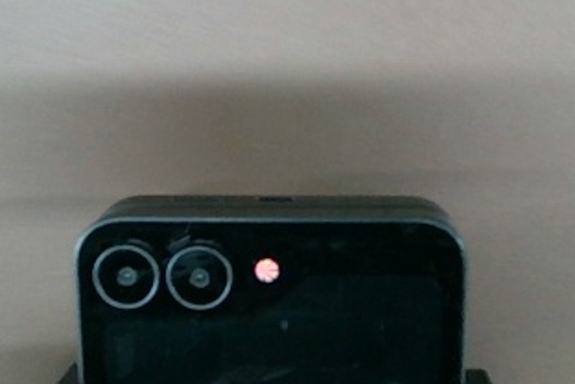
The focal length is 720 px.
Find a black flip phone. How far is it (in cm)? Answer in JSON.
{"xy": [269, 338], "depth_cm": 13.3}
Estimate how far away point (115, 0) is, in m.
0.174
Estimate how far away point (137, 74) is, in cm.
17.7
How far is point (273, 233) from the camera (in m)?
0.131
